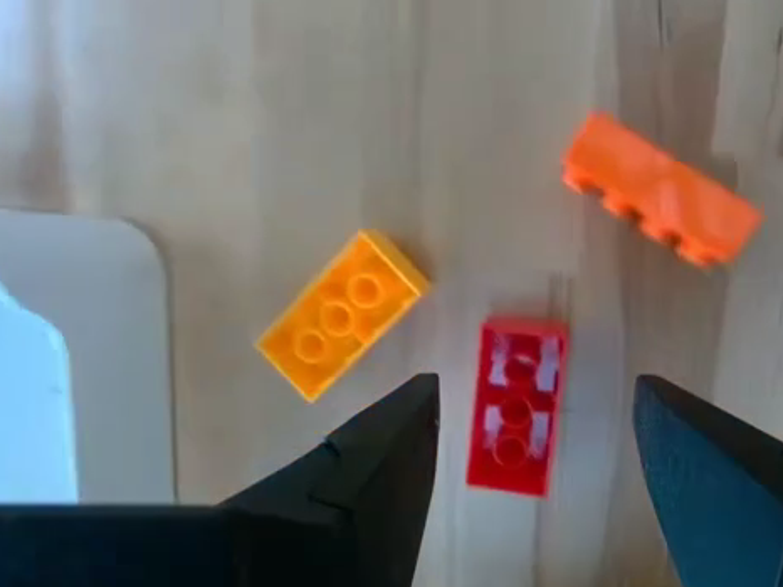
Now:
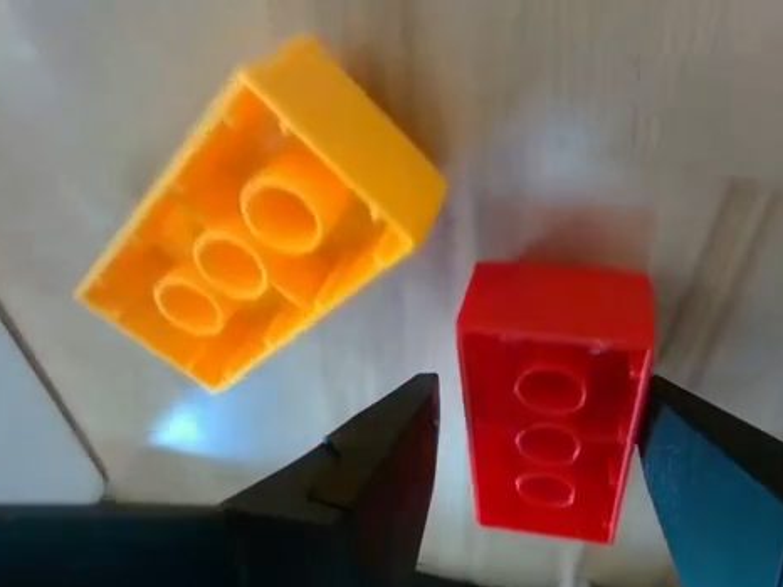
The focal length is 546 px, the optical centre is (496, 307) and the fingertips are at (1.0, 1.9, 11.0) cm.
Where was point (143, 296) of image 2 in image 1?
[290, 342]
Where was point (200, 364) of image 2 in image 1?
[307, 382]
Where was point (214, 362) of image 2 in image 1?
[314, 380]
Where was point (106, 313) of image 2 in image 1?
[269, 355]
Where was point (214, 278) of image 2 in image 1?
[328, 327]
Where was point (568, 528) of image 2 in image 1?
[521, 484]
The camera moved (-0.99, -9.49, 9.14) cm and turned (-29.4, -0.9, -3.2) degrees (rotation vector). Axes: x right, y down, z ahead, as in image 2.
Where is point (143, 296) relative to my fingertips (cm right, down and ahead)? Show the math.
Match in image 1: (290, 342)
Lens distortion: small
With the camera's turn undone = (290, 342) rotated by (29.4, 0.9, 3.2) degrees = (284, 31)
Parallax in y = 31 - 296 = -265 px
Pixels from centre = 31 - 307 = -276 px
Depth = (focal length * move down - pixels from centre * move ahead) / parallax = (546 * (-9.49) - (-276) * 9.14) / (-265) = (-5181.54 - (-2522.64)) / (-265) = -2658.9 / (-265) = 10.0 cm
Right of the camera = (x - centre x) * depth / focal length = (143 - 496) * 10.0 / 546 = -6.5 cm
Down from the camera = (y - centre y) * depth / focal length = (296 - 307) * 10.0 / 546 = -0.2 cm
From the fingertips = (right, down, depth) - fingertips = (-6.5, -0.2, 10.0) - (1.0, 1.9, 11.0) = (-7.5, -2.1, -1.0) cm
If I closed now, would that point be between the fingertips? no
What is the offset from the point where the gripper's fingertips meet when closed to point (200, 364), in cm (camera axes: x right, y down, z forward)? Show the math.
Match in image 1: (307, 382)
Lens distortion: small
With the camera's turn undone = (307, 382) rotated by (29.4, 0.9, 3.2) degrees = (308, 80)
Parallax in y = 80 - 364 = -284 px
Pixels from centre = 80 - 307 = -227 px
Depth = (focal length * move down - pixels from centre * move ahead) / parallax = (546 * (-9.49) - (-227) * 9.14) / (-284) = (-5181.54 - (-2074.78)) / (-284) = -3106.76 / (-284) = 10.9 cm
Right of the camera = (x - centre x) * depth / focal length = (200 - 496) * 10.9 / 546 = -5.9 cm
Down from the camera = (y - centre y) * depth / focal length = (364 - 307) * 10.9 / 546 = 1.1 cm
From the fingertips = (right, down, depth) - fingertips = (-5.9, 1.1, 10.9) - (1.0, 1.9, 11.0) = (-6.9, -0.8, -0.1) cm
If I closed now, would that point be between the fingertips? no
